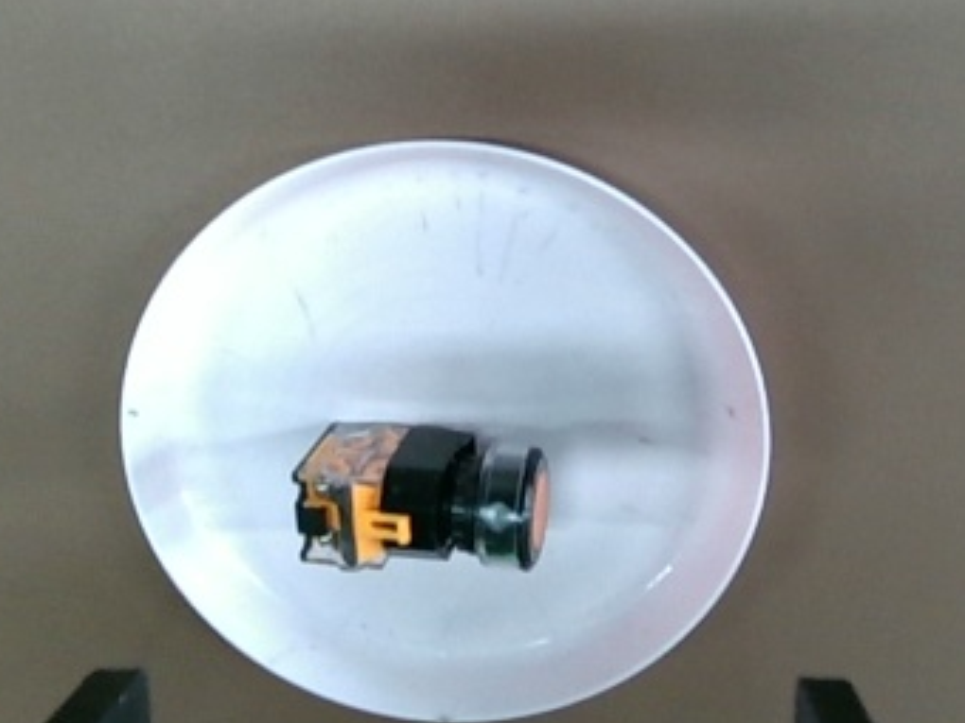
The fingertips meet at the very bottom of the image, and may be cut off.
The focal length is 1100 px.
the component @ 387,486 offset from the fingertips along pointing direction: 14 cm
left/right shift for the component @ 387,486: Left: 3 cm
